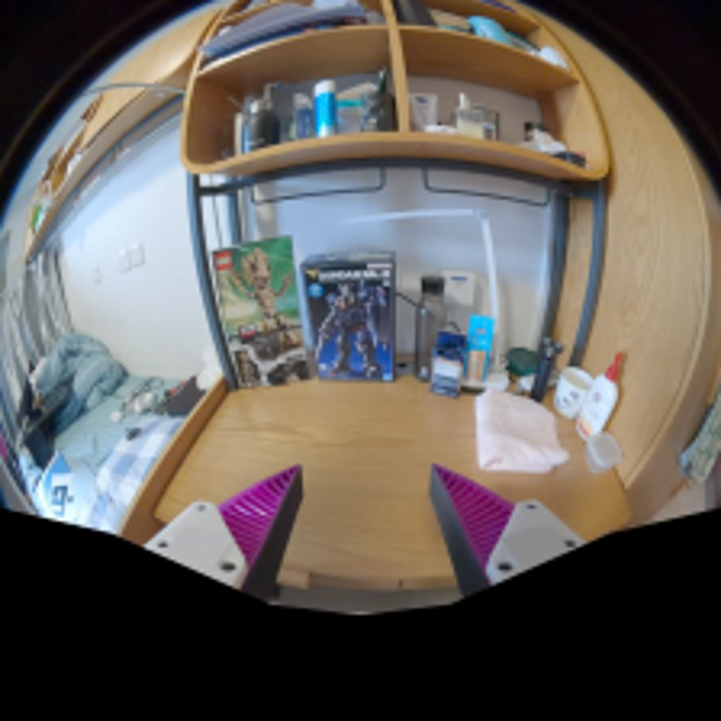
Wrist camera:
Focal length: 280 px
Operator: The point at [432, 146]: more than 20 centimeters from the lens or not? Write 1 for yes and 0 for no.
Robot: 1
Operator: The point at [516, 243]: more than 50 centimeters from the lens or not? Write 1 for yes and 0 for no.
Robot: 1
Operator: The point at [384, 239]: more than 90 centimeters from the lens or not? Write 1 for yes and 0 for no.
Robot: 0
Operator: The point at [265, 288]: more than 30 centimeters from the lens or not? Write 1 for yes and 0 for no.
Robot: 1
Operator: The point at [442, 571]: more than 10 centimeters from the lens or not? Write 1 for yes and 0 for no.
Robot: 1
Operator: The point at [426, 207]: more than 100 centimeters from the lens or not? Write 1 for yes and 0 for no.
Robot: 0
